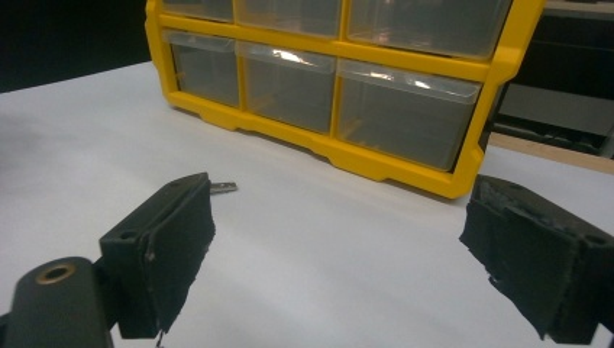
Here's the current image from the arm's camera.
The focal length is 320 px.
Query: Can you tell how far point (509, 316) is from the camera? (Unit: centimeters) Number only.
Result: 19
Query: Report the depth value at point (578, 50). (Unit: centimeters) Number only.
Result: 119
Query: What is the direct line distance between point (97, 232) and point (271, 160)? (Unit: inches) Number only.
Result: 7
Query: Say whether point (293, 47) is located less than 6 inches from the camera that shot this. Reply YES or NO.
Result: NO
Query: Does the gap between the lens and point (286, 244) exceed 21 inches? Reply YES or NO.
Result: NO
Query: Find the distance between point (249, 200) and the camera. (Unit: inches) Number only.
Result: 11
